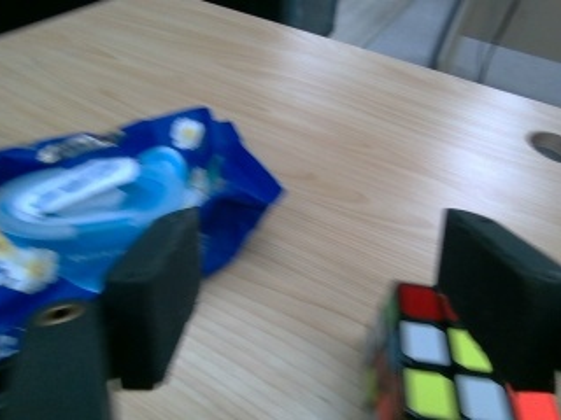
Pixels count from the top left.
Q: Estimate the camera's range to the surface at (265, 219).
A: Depth: 25.7 cm.
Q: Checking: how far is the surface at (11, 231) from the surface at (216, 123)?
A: Straight line: 14.0 cm.
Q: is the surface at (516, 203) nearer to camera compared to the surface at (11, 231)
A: No.
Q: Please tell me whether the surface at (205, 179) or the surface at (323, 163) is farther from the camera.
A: The surface at (323, 163) sits farther back.
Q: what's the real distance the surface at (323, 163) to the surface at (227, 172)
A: Roughly 9.0 cm.
